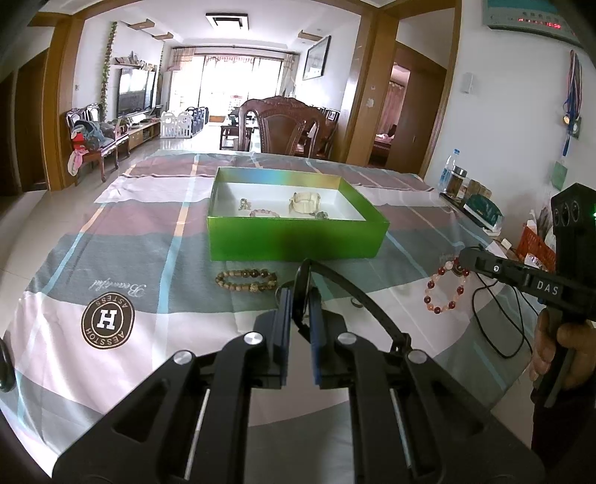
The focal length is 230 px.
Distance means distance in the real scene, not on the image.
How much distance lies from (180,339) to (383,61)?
8.840 feet

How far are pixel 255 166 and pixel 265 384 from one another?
67.7 centimetres

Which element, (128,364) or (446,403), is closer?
(446,403)

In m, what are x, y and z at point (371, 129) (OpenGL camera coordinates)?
(0.795, 1.161, -2.201)

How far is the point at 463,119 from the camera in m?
0.898

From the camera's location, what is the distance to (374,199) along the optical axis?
61.7cm

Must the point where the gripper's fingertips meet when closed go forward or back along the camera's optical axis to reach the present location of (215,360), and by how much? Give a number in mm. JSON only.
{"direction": "back", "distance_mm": 66}

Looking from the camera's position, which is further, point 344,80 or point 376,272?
point 344,80

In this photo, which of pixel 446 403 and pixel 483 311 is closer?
pixel 446 403

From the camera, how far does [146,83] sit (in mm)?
3238

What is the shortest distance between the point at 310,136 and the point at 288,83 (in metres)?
5.174

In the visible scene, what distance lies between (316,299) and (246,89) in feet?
20.353

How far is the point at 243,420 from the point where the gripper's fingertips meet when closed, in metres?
0.088

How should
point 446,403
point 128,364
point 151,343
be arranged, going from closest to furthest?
1. point 446,403
2. point 128,364
3. point 151,343

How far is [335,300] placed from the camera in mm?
291

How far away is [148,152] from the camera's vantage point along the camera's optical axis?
9.856 feet

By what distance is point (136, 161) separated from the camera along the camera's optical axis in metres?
2.638

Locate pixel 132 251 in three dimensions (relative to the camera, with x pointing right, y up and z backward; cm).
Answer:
(-25.1, -2.4, -28.1)

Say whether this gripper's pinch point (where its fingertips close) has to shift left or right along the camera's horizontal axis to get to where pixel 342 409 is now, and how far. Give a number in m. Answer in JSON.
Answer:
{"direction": "right", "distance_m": 0.042}

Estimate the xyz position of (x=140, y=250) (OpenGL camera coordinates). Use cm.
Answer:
(-23.9, -2.2, -28.6)

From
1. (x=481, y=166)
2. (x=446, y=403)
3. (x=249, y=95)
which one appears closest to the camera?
(x=446, y=403)

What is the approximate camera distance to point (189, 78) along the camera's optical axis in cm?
422.6

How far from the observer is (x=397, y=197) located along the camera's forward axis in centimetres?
68.6

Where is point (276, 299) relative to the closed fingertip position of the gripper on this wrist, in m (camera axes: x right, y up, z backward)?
(-0.027, -0.043, -0.142)

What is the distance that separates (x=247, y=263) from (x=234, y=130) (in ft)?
11.617

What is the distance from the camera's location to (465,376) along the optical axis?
19.7 cm

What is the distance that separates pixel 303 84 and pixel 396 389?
536.9 cm
